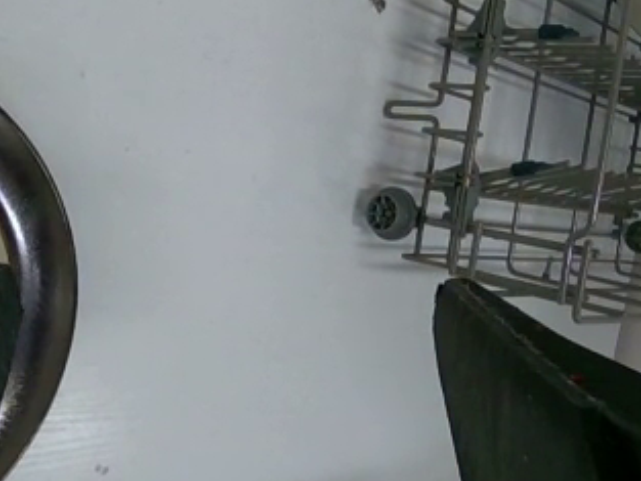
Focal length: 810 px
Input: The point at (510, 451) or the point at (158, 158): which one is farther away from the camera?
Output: the point at (158, 158)
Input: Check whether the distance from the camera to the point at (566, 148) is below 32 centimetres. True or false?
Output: false
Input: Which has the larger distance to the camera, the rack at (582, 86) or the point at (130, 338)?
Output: the rack at (582, 86)
